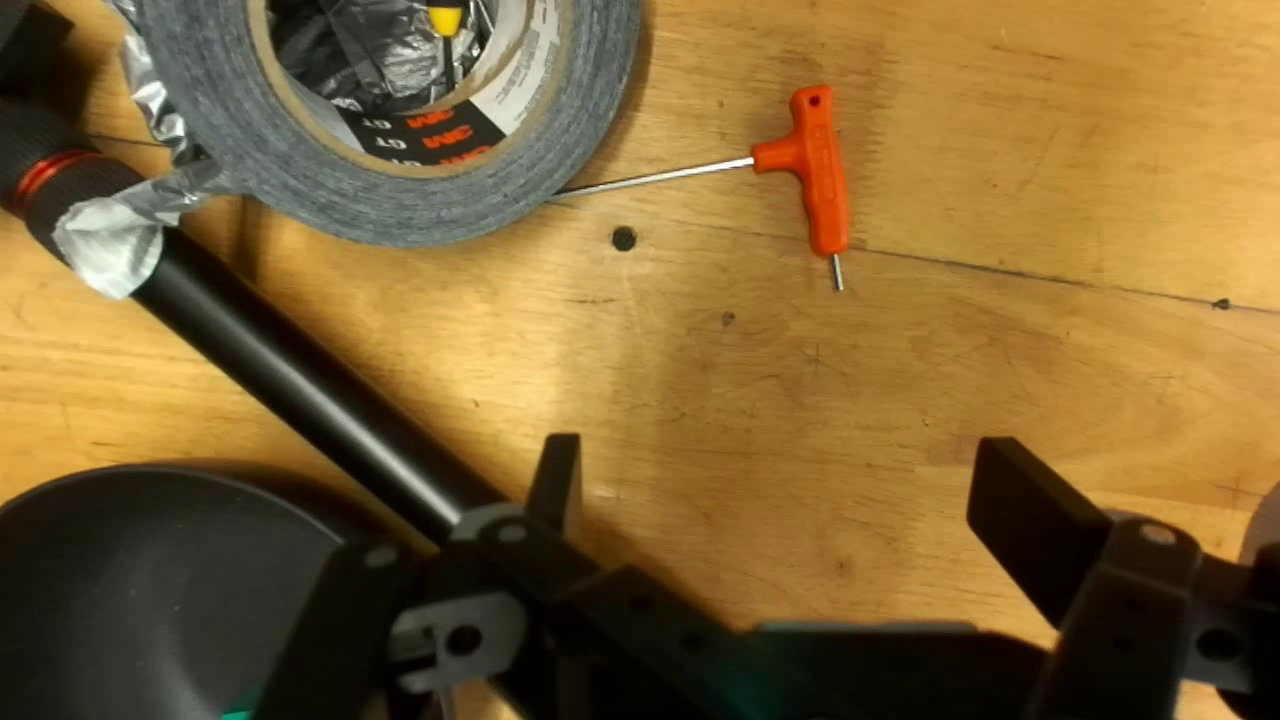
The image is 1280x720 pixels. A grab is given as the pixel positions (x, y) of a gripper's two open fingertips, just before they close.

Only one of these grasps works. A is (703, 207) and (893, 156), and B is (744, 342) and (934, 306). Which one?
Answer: A

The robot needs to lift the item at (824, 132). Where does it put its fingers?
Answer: [[727, 196], [867, 164]]

